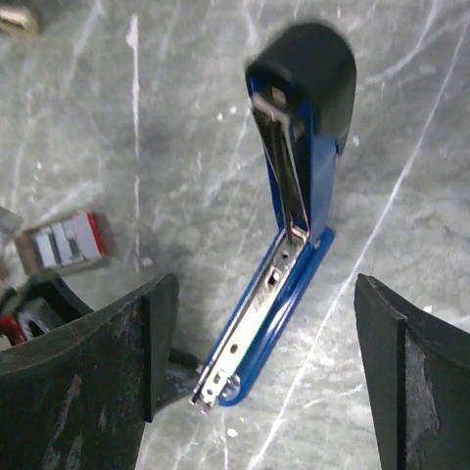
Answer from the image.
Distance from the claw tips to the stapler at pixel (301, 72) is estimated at 7.1cm.
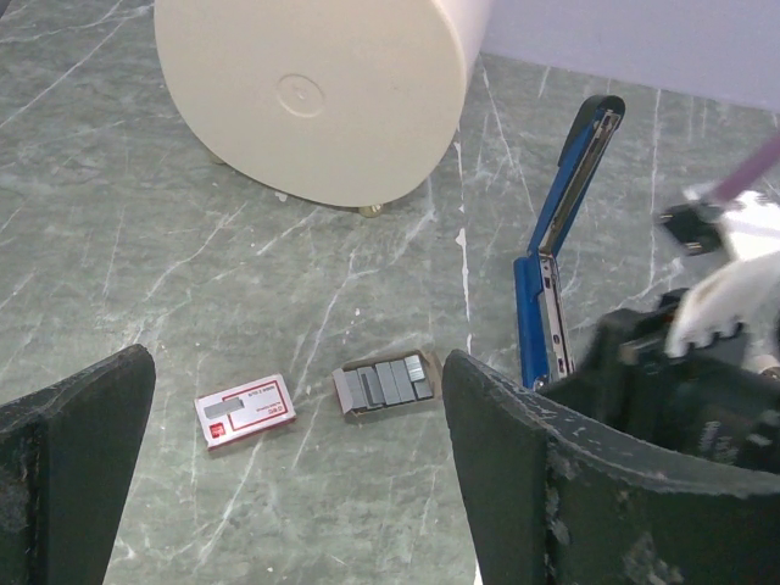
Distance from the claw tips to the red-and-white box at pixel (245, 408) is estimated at 25.4cm.
